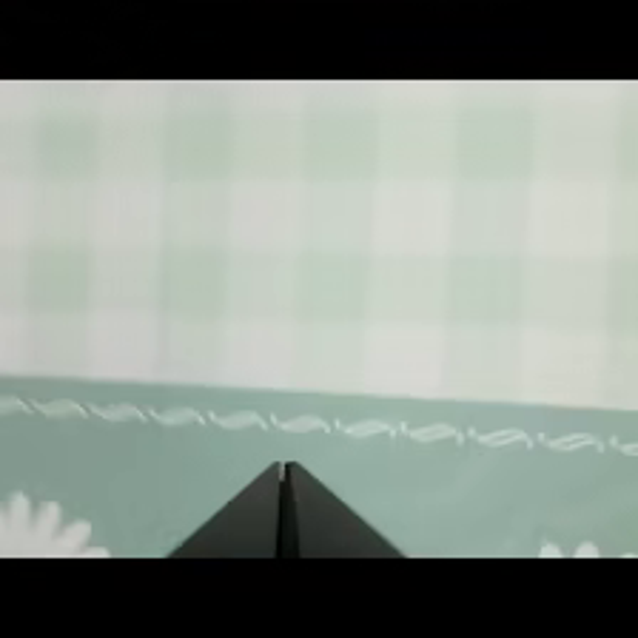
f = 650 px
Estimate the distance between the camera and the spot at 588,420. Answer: 0.343 m
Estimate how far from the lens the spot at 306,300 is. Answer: 0.363 m
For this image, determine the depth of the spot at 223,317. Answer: 0.372 m
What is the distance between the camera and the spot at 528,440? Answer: 0.348 m
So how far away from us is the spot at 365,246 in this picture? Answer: 0.356 m
